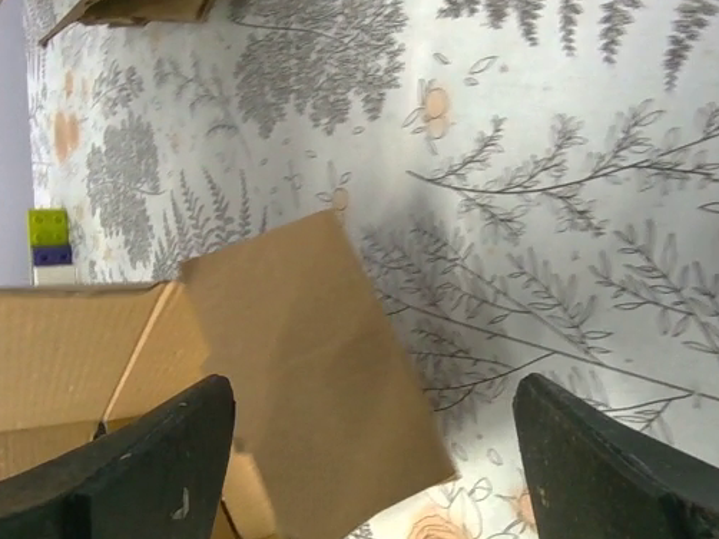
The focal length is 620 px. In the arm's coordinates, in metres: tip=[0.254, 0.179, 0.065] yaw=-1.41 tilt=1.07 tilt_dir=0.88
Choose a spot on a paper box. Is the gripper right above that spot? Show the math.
Paper box: pixel (43, 363)
Where the gripper would land: (530, 349)
Gap right in the image ≈ -0.147 m
Gap up in the image ≈ -0.015 m
Image right, in the arm's axes = (cos(yaw), sin(yaw)) = (cos(-1.41), sin(-1.41)) = (0.160, -0.987)
Image up, in the arm's axes = (-sin(yaw), cos(yaw)) = (0.987, 0.160)
Move = gap right × image right + gap up × image up = -0.147 × (0.160, -0.987) + (-0.015) × (0.987, 0.160) = (-0.038, 0.143) m
Target = tip + move = (0.254, 0.179) + (-0.038, 0.143) = (0.216, 0.322) m
Distance to move = √((-0.038)² + 0.143²) = 0.148 m
Lined up (within 0.02 m)? 0.148 ≥ 0.02, so no
